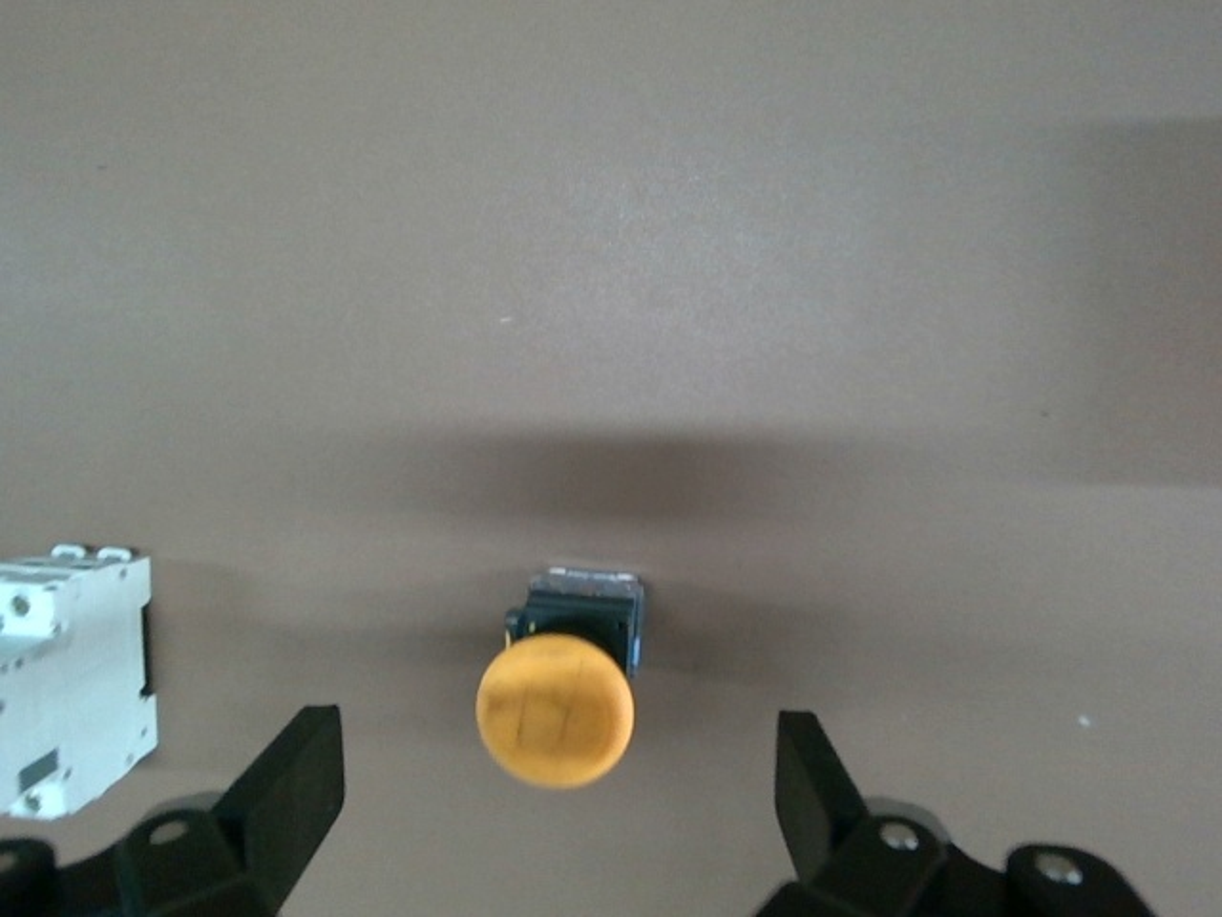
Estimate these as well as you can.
(1) Tell me how wide the yellow button is. (in cm) A rough figure will do. Don't use digits.
Solution: Four centimetres.
